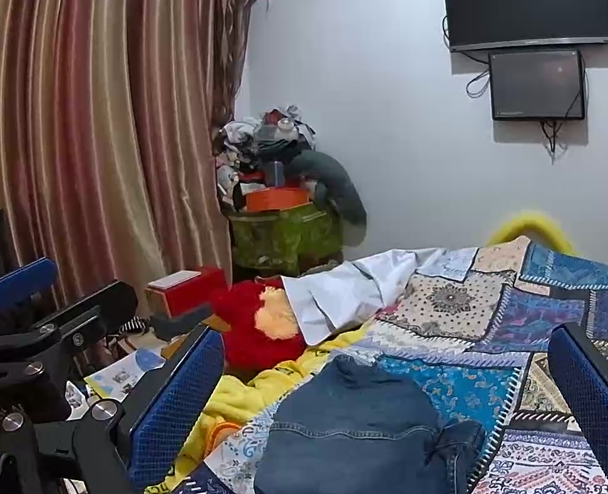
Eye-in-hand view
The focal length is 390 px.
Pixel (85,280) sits 1.62m from the camera.
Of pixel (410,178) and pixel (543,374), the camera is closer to pixel (543,374).
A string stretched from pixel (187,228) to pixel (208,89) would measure 0.81m.
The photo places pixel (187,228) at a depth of 2.00m.
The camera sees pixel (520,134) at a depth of 1.40m.
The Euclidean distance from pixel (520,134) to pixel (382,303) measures 1.06m.
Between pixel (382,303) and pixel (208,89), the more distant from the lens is pixel (208,89).
